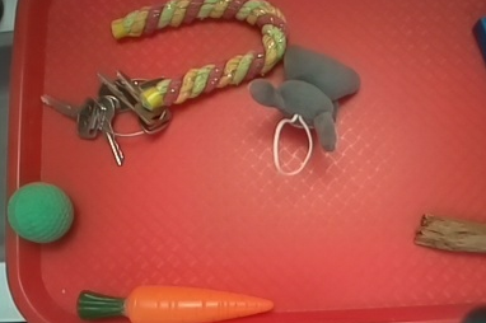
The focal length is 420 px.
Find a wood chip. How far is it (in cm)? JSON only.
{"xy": [442, 234], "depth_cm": 28.3}
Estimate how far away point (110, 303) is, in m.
0.281
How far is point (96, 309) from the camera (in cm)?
28.0
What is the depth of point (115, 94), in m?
0.293
